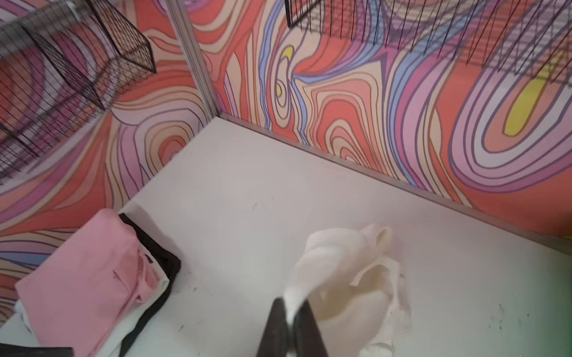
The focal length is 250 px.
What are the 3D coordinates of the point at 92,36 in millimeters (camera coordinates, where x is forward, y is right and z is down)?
(489, -388, -268)

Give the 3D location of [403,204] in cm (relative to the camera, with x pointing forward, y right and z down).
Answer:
(56.3, 26.7, 5.5)

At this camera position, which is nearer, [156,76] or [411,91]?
[411,91]

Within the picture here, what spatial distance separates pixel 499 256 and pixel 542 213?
0.12 meters

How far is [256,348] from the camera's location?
43.4cm

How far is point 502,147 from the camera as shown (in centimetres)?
44.6

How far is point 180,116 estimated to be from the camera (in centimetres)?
75.4

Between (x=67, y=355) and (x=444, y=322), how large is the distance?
0.52 m

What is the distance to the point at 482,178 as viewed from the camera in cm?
50.4

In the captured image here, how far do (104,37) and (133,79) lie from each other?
0.328 feet

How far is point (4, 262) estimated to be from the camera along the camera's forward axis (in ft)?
1.69

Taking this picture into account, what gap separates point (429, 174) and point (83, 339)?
0.72 meters

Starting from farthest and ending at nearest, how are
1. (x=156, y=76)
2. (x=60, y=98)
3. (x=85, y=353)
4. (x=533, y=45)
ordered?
1. (x=156, y=76)
2. (x=60, y=98)
3. (x=85, y=353)
4. (x=533, y=45)

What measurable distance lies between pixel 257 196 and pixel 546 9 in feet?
1.83

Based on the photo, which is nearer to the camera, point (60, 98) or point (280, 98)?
point (60, 98)

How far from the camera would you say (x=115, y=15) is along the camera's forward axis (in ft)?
1.64

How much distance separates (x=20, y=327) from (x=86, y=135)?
37.7 cm

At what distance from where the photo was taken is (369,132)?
580 millimetres

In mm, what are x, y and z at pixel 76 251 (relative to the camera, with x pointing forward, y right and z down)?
(501, -421, 137)

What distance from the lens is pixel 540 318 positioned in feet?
1.37

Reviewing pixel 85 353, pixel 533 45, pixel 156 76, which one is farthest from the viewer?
pixel 156 76

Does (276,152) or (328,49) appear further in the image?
(276,152)

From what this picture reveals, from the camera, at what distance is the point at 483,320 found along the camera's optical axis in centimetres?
42.3
